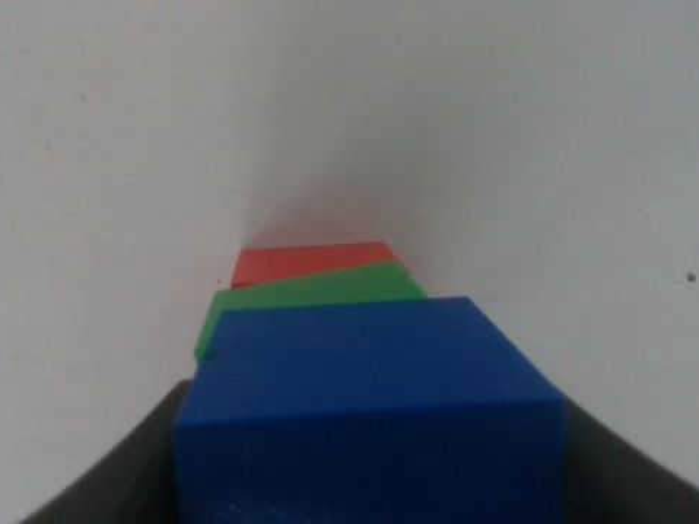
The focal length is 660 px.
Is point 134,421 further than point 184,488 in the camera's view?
Yes

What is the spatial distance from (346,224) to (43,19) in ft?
0.368

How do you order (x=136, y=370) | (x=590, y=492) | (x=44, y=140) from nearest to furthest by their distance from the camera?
(x=590, y=492) < (x=44, y=140) < (x=136, y=370)

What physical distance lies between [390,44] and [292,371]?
0.146 metres

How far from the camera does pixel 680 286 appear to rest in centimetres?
25.5

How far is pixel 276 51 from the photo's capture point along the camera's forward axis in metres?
0.216

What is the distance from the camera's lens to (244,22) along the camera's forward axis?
0.212m

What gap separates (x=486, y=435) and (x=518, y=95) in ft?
0.536

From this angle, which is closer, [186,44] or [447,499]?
[447,499]

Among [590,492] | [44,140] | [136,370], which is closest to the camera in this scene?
[590,492]

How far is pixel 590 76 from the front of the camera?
23.7cm

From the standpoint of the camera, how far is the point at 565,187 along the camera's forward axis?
24.2 centimetres

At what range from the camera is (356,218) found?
0.753ft

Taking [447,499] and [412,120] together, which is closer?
[447,499]

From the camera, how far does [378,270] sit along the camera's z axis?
21.6 cm

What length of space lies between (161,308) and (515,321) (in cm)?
12.7

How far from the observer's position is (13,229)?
0.673 feet

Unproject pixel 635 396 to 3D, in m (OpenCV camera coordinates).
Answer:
(0.111, 0.052, 0.260)

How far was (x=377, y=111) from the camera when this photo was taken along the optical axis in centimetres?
22.5

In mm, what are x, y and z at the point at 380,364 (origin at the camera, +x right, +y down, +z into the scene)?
(5, 18, 117)

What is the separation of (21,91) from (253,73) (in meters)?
0.070

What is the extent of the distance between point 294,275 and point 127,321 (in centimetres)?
6.1

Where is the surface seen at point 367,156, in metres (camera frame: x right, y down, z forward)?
(0.006, -0.036, 0.227)
